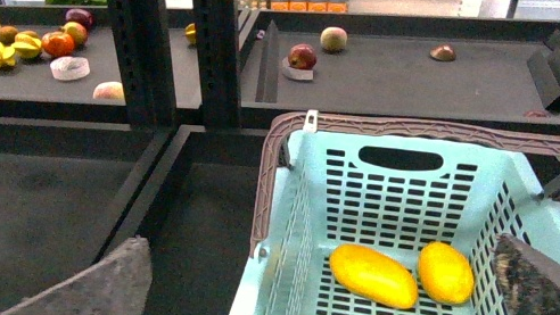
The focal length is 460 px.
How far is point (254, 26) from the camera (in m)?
1.49
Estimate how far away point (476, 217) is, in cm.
59.5
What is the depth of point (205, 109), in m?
0.87
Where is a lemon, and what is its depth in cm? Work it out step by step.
Position in the image: (445, 272)
Edge pixels: (446, 243), (446, 303)
Span in the image = 303 − 243 = 60 px
True span ≈ 7.6 cm
Distance = focal length × true span / span in the image = 460 × 7.6 / 60 = 58.3 cm
